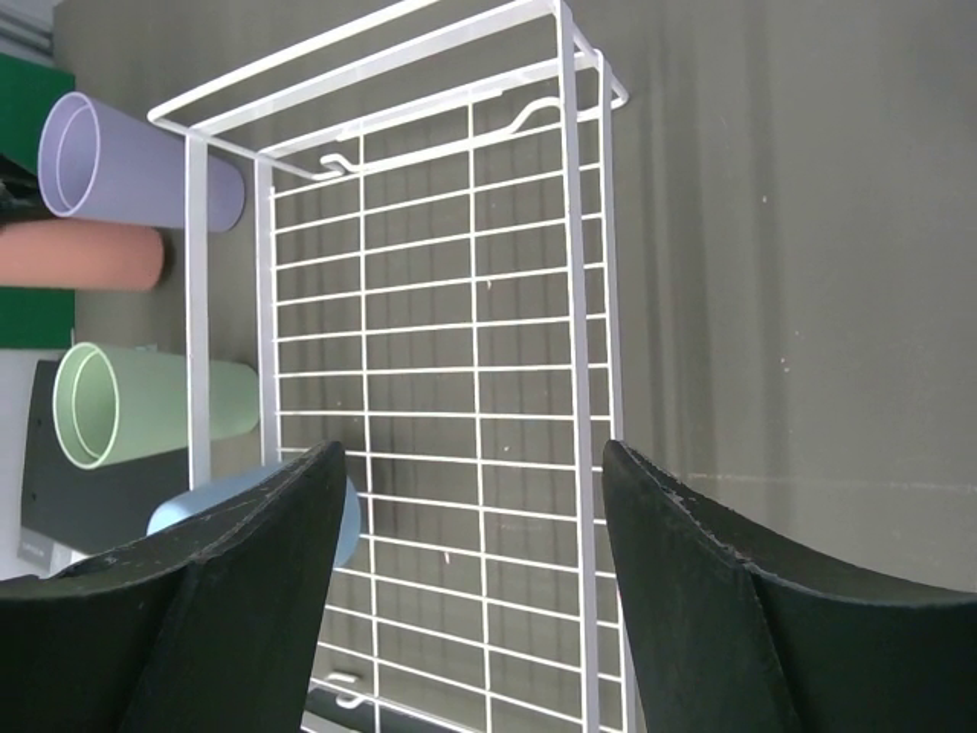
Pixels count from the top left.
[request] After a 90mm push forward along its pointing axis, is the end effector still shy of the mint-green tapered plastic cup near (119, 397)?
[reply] yes
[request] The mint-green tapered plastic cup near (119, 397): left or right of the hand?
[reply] Pretty sure it's left.
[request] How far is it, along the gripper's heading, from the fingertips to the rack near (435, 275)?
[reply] The rack near (435, 275) is 0.235m ahead.
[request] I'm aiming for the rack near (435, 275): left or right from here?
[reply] For the rack near (435, 275), it's left.
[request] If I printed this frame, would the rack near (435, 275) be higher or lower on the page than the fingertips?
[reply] The rack near (435, 275) is higher in the frame.
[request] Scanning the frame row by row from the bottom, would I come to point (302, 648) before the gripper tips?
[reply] Yes.
